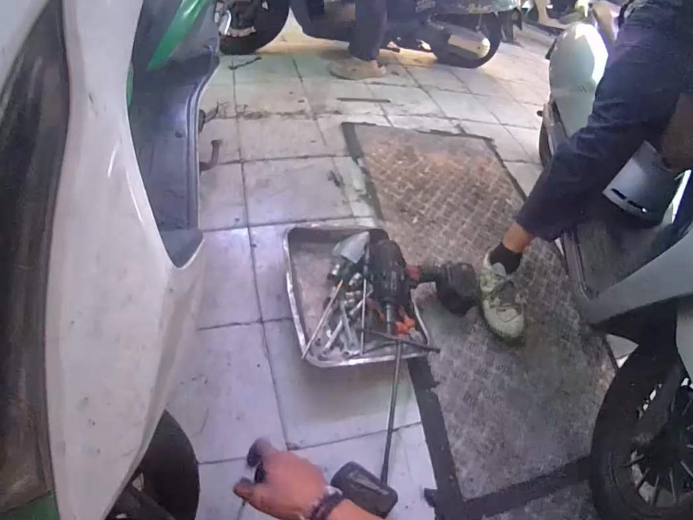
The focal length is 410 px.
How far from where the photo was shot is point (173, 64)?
2.383ft

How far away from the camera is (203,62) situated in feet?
2.55

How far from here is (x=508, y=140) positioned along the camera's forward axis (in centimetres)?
168.2

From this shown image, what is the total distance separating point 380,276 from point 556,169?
0.50m

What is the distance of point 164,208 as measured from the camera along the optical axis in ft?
1.88

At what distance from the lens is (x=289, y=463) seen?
0.48 m

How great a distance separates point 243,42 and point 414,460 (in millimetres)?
2046

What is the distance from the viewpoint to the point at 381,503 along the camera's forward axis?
2.051 feet

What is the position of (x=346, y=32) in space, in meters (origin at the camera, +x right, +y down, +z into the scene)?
(-0.005, -1.152, 1.832)

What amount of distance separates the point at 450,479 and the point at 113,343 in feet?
2.43

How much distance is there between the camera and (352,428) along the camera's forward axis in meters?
0.77

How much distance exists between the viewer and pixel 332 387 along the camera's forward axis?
809mm

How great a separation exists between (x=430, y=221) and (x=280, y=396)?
694mm

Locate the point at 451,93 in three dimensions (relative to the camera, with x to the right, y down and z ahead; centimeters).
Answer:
(52.7, -86.1, 191.9)

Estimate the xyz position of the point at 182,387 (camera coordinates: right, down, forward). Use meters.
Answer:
(-0.342, 0.257, 0.765)

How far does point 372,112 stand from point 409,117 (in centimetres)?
15.8

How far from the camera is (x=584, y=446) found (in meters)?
0.78

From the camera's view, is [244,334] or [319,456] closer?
[319,456]

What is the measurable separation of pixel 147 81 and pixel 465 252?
0.93 meters
